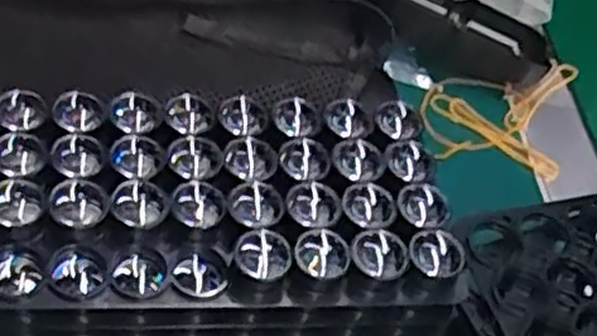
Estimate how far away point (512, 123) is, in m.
0.485
